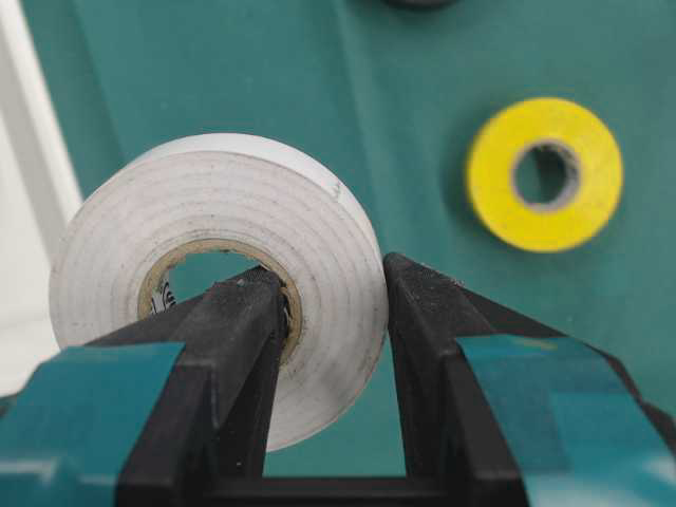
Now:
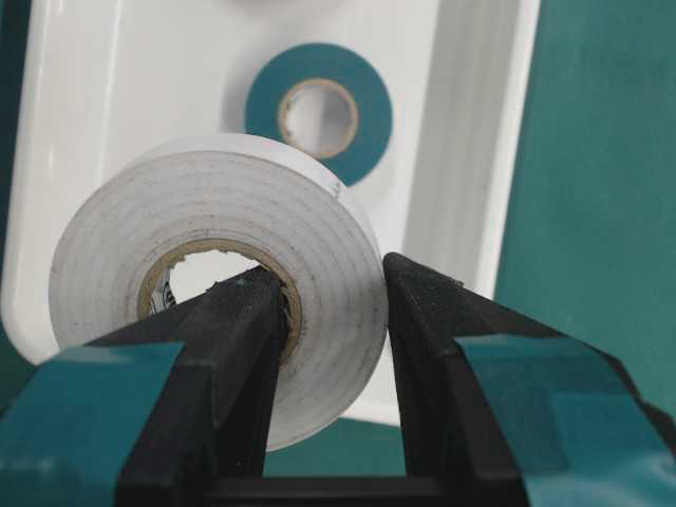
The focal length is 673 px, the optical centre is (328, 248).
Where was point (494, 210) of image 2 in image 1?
[51, 153]
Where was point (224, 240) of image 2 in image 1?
moved
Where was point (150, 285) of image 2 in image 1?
moved
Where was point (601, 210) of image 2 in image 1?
[193, 109]
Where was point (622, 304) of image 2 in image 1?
hidden
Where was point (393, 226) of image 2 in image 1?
[20, 202]
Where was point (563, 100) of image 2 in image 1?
[114, 25]
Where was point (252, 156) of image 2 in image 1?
moved
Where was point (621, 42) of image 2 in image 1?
out of view
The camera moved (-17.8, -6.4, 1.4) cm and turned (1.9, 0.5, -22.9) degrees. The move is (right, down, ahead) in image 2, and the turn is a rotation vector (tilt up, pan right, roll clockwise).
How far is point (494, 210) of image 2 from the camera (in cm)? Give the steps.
In image 1: (51, 153)
Lens distortion: small
With the camera's turn undone = (51, 153) rotated by (-1.9, -0.5, 22.9) degrees = (100, 74)
Parallax in x = 100 - 494 = -394 px
Pixels from centre = 100 - 328 = -228 px
Depth = (focal length * move right - pixels from centre * move ahead) / parallax = (673 * (-17.8) - (-228) * 1.4) / (-394) = (-11979.4 - (-319.2)) / (-394) = -11660.2 / (-394) = 29.6 cm
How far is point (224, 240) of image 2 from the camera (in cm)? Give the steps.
In image 1: it moved, so can't triangulate
Estimated depth ~ 13.6 cm
